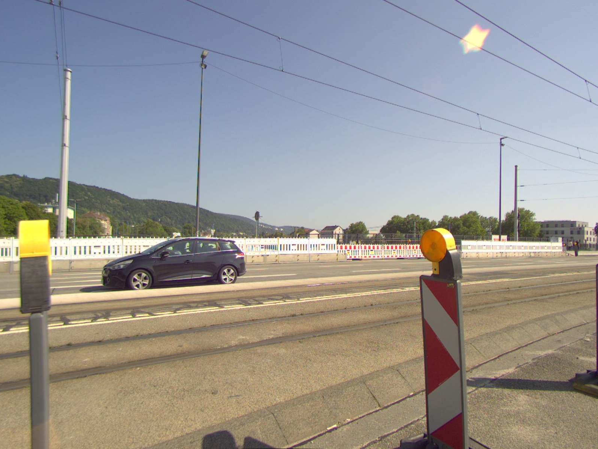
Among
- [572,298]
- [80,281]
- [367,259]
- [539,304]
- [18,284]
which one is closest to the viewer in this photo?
[539,304]

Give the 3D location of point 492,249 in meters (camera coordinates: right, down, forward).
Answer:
(17.25, 2.17, 33.81)

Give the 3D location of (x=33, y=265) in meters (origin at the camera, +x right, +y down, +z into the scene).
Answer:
(-11.51, 1.70, 15.40)

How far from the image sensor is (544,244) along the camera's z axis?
39.4 m

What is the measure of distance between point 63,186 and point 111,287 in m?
13.0

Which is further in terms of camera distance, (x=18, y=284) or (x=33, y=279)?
(x=33, y=279)

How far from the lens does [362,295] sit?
7791 millimetres

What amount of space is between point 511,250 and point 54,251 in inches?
1439

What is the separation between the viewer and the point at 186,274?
1053 cm

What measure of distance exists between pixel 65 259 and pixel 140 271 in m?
8.82

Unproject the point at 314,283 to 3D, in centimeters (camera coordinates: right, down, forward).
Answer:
(41, 154, 1011)

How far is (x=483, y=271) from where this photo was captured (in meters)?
14.0

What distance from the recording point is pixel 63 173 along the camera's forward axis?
726 inches

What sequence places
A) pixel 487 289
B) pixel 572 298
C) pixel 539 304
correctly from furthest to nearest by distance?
pixel 487 289, pixel 572 298, pixel 539 304

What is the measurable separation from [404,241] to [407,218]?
3730 cm

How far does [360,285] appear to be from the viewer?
958 cm

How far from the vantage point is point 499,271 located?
14.2m

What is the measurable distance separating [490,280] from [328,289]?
5113 mm

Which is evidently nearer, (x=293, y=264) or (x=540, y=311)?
(x=540, y=311)

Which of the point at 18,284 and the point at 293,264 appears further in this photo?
the point at 293,264

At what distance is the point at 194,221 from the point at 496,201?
34081 mm

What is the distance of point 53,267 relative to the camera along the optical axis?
15.8 meters

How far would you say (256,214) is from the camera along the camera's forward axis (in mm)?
24465
